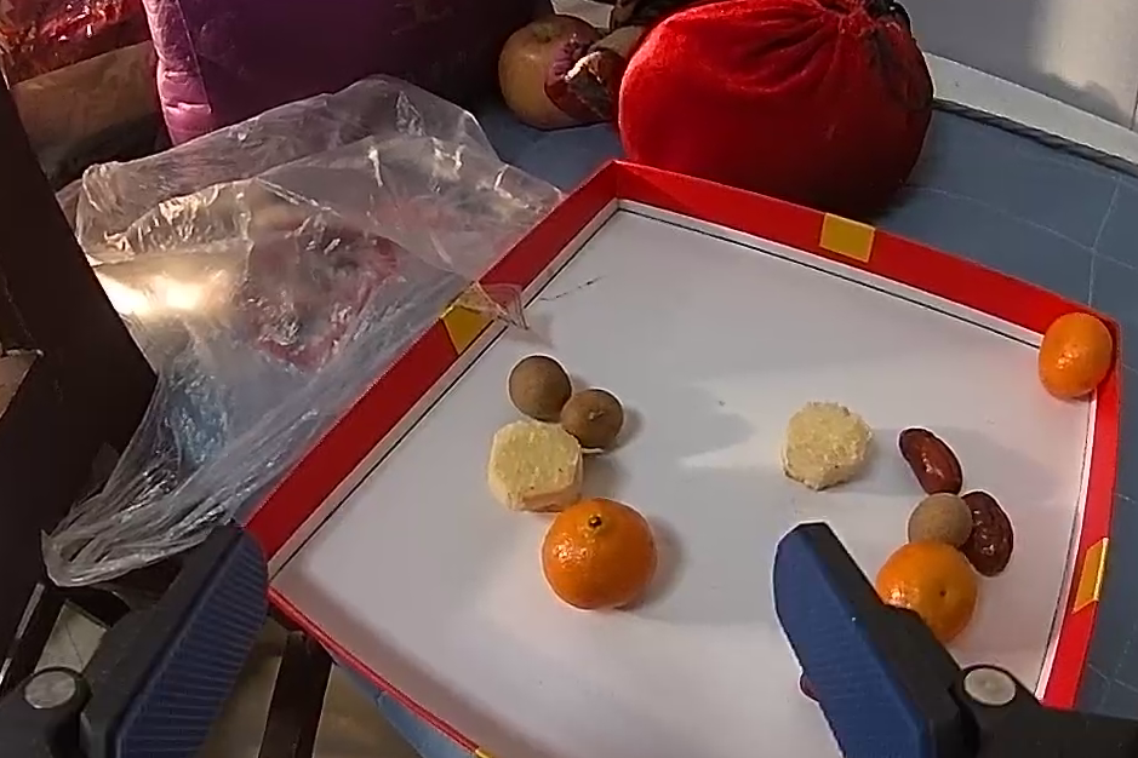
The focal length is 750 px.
Query: If I poke the left side of the red drawstring pouch, as seen in the image, does it move closer to the orange at pixel <600, 551>?
Result: No.
Query: Compared with the spot now at the image centre, does the red drawstring pouch slip out of the picture later or earlier when the camera turns left?
Result: Earlier.
Query: By the rule that equal-sized things look smaller with distance, which of two equal-sized objects at these positions would seem largest, the orange at pixel <600, 551> or the red drawstring pouch?
Result: The orange.
